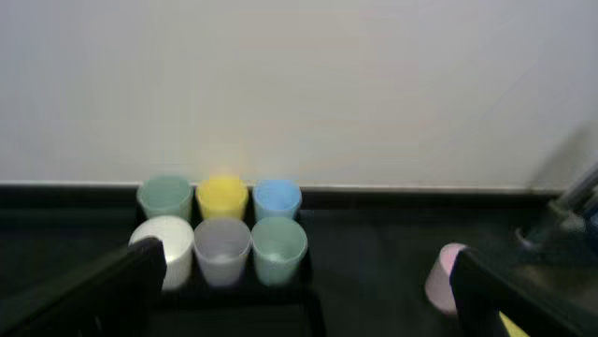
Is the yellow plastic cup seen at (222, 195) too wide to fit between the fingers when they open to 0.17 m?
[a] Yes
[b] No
b
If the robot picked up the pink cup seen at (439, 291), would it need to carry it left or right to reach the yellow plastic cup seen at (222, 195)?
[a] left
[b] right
a
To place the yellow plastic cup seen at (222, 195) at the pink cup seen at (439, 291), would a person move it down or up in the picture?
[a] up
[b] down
b
